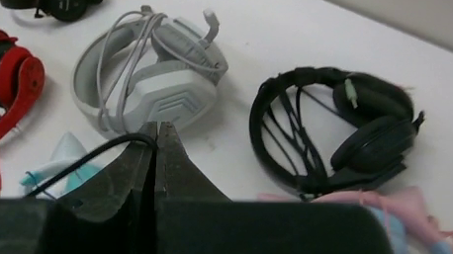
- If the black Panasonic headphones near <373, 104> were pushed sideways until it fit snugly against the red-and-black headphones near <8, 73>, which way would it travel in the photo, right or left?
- Left
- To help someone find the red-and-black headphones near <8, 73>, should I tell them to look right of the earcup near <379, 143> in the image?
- No
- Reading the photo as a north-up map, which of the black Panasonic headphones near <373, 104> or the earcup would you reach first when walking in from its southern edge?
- The earcup
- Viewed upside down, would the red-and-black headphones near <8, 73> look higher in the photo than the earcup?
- No
